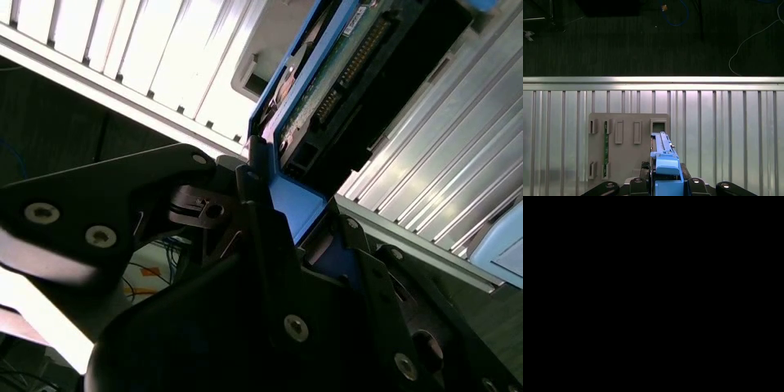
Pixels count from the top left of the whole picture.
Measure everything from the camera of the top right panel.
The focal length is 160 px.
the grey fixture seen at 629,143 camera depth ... 0.4 metres
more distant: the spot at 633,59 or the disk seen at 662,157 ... the spot at 633,59
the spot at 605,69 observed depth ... 1.2 metres
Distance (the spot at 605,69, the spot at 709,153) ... 1.0 metres
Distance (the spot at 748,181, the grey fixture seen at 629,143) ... 0.3 metres
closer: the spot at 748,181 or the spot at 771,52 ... the spot at 748,181
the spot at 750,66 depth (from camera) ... 1.2 metres
